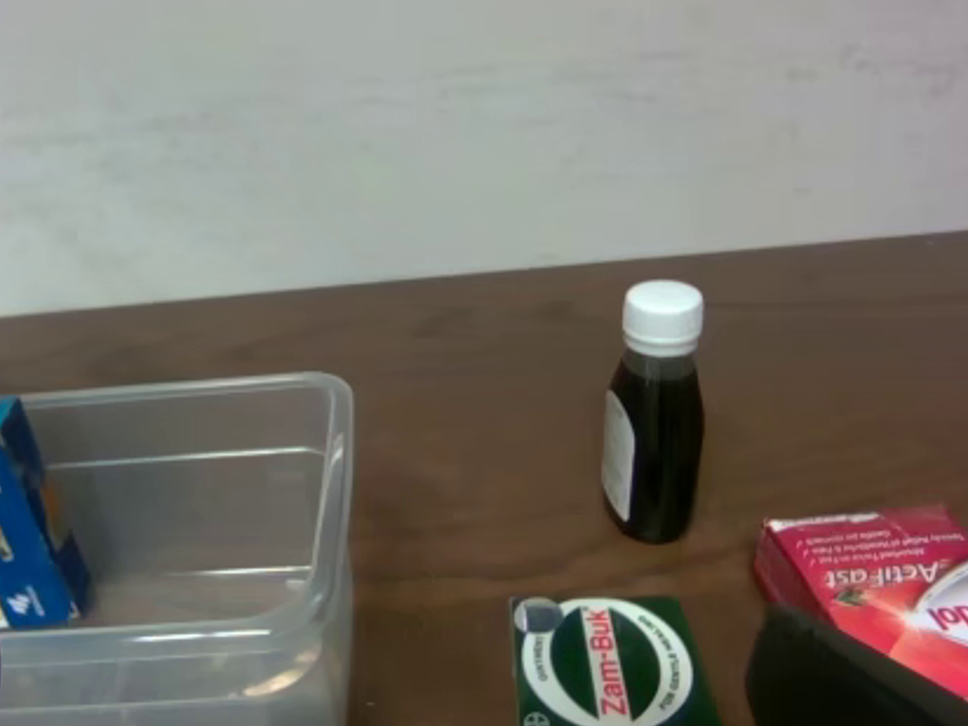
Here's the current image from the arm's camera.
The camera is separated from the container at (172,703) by 20.2 centimetres.
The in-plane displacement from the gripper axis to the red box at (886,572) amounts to 18.1 centimetres right and 10.1 centimetres down.
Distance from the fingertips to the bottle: 24.3 centimetres.
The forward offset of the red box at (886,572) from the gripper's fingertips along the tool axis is 14.5 centimetres.
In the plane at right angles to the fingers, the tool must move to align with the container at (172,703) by 5.3 centimetres left and 9.0 centimetres down.
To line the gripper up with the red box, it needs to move 18.1 centimetres right.
